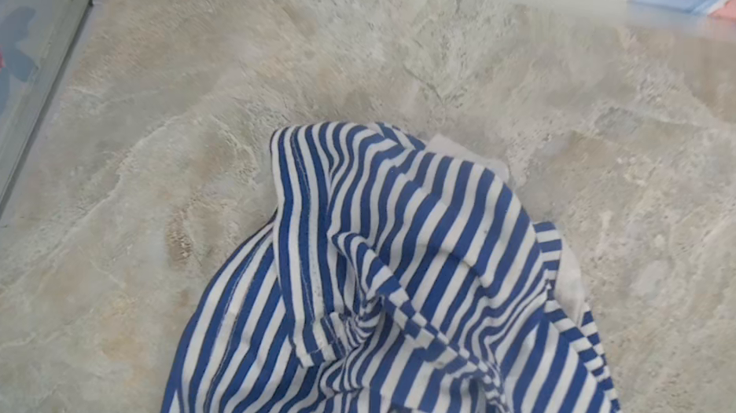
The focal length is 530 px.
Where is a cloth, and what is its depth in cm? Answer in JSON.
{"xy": [389, 337], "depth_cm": 18.9}
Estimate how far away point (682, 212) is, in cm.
28.1
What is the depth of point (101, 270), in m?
0.26
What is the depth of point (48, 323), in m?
0.25
